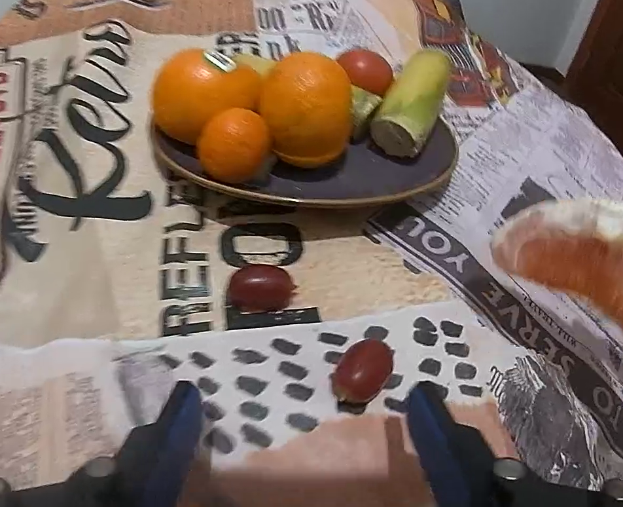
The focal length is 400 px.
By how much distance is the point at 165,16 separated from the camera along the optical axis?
36.0 cm

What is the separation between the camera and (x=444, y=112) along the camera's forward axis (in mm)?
294

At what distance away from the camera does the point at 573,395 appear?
0.512ft

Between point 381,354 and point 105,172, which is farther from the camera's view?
point 105,172

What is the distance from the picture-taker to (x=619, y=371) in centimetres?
17.2

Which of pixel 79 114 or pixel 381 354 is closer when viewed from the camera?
pixel 381 354

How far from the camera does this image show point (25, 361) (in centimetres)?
14.0

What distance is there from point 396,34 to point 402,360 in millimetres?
356

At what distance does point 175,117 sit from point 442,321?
166 millimetres

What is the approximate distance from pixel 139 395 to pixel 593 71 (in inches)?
90.67

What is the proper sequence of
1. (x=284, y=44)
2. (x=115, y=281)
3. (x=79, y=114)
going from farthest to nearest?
(x=284, y=44) → (x=79, y=114) → (x=115, y=281)

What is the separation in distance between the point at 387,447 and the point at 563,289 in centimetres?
9.4

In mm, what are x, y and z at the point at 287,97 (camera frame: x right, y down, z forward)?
(-11, -76, 186)

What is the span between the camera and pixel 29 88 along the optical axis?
27.1 centimetres

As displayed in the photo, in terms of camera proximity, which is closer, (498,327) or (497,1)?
(498,327)

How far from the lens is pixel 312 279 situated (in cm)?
18.5

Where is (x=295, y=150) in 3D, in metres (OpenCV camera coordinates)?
(-0.008, -0.052, 0.197)

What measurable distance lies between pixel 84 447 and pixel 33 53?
37.5 centimetres

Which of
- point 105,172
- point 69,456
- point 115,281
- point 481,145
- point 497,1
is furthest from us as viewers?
point 497,1

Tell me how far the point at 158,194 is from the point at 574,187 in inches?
11.56

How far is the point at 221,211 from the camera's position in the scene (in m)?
0.205

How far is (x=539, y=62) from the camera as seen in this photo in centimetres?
175.8

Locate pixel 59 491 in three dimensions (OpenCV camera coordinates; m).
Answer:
(-0.054, 0.050, 0.062)
